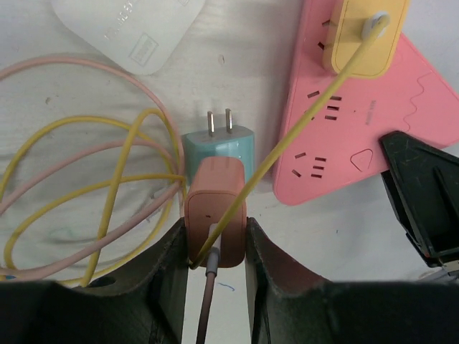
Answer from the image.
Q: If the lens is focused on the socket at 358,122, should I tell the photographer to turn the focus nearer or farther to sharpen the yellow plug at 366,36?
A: nearer
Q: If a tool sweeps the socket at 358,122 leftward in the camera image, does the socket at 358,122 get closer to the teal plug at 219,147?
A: yes
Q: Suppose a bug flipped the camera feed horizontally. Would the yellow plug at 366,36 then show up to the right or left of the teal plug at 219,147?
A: left
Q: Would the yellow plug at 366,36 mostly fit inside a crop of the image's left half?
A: no
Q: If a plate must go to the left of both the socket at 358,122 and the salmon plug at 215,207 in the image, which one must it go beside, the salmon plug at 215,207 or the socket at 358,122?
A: the salmon plug
